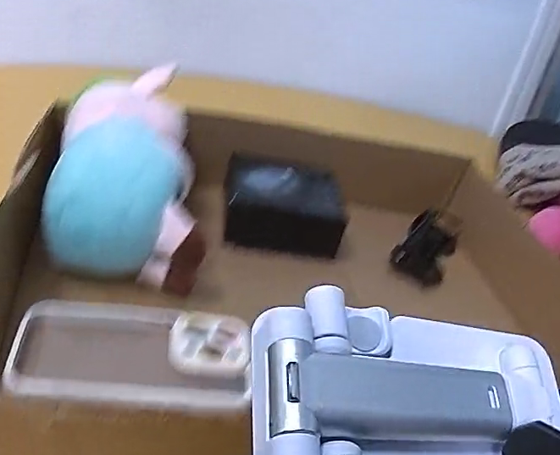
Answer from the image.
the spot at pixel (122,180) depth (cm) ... 33
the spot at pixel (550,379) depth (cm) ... 14
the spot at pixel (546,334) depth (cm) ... 41
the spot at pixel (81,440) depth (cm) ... 19
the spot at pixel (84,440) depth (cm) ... 19
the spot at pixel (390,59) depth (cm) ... 102
